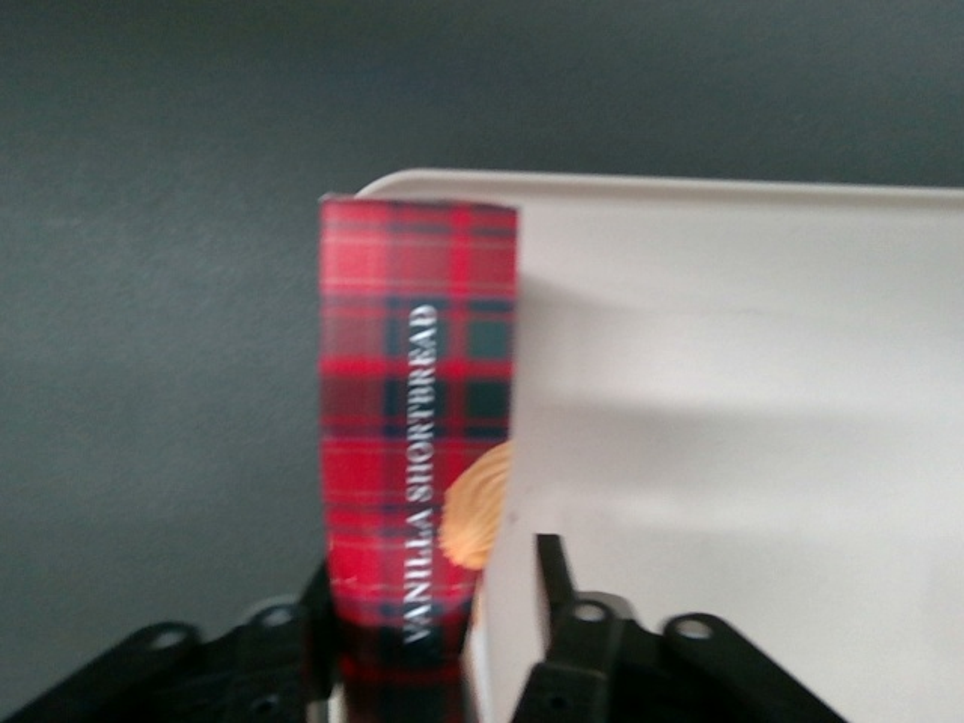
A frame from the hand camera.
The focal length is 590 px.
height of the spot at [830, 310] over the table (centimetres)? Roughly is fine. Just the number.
0
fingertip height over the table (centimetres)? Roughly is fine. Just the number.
6
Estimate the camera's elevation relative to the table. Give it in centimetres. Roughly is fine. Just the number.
23
